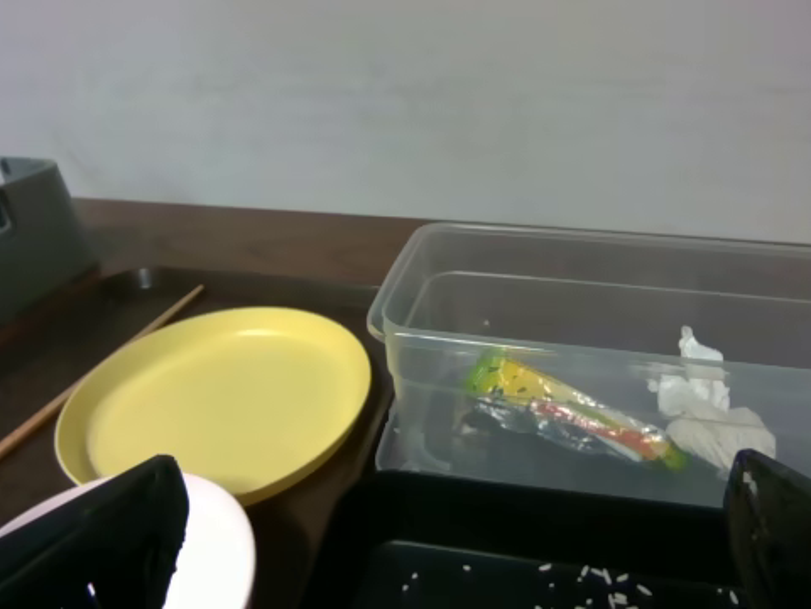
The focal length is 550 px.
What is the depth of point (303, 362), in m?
0.39
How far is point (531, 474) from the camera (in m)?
0.29
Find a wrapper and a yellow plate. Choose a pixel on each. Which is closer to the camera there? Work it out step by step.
Wrapper: at (568, 406), depth ~ 28.0 cm
Yellow plate: at (222, 398), depth ~ 35.9 cm
Comparison: 28.0 < 35.9
Closer to the camera: wrapper
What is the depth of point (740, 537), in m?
0.09
